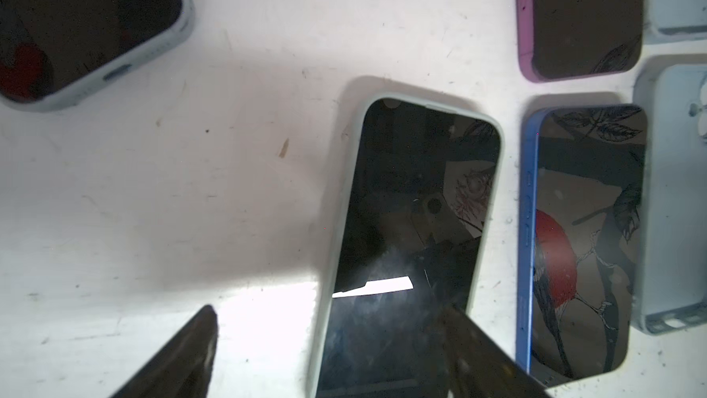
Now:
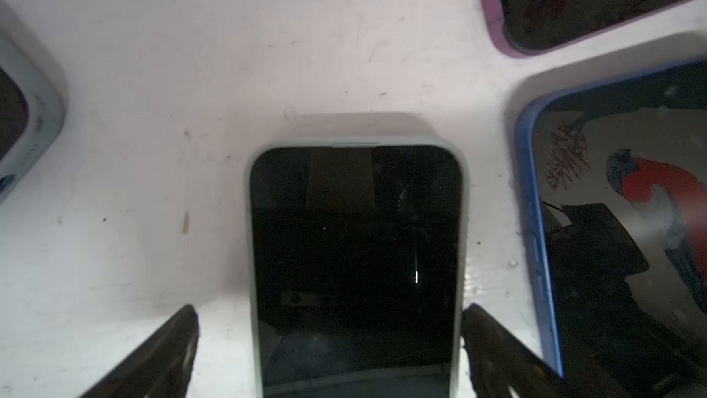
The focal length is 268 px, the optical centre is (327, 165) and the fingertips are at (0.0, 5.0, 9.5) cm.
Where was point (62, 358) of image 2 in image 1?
[115, 266]
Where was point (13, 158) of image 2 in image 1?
[145, 49]
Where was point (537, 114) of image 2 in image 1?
[543, 117]
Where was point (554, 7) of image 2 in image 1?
[559, 54]
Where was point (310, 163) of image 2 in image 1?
[394, 121]
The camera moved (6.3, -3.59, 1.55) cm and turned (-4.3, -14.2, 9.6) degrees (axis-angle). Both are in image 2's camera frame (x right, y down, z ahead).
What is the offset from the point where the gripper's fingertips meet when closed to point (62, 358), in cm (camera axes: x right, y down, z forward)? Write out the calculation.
Same point in image 1: (115, 266)
Lens distortion: small
Without the rotation = (115, 266) rotated by (4.3, 14.2, -9.6) degrees = (225, 255)
Disparity in x = 225 - 62 = 163 px
Pixels from centre = 225 - 327 = -102 px
Depth = (focal length × move right - pixels from centre × move ahead) / disparity = (268 × 6.3 - (-102) × 1.55) / 163 = (1688.4 - (-158.1)) / 163 = 1846.5 / 163 = 11.3 cm
Right of the camera ≈ -11.2 cm
Down from the camera ≈ 7.6 cm
From the fingertips = (right, down, depth) - fingertips = (-11.2, 7.6, 11.3) - (0.0, 5.0, 9.5) = (-11.2, 2.6, 1.8) cm
Between the fingers? no
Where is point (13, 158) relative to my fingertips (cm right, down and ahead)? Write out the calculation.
Same point in image 1: (145, 49)
Lens distortion: small
Without the rotation = (145, 49) rotated by (4.3, 14.2, -9.6) degrees = (210, 65)
Disparity in x = 210 - 13 = 197 px
Pixels from centre = 210 - 327 = -117 px
Depth = (focal length × move right - pixels from centre × move ahead) / disparity = (268 × 6.3 - (-117) × 1.55) / 197 = (1688.4 - (-181.35)) / 197 = 1869.75 / 197 = 9.5 cm
Right of the camera = (x - centre x) × depth / focal length = (13 - 327) × 9.5 / 268 = -11.1 cm
Down from the camera = (y - centre y) × depth / focal length = (158 - 165) × 9.5 / 268 = -0.2 cm
From the fingertips = (right, down, depth) - fingertips = (-11.1, -0.2, 9.5) - (0.0, 5.0, 9.5) = (-11.1, -5.2, 0.0) cm
Between the fingers? no
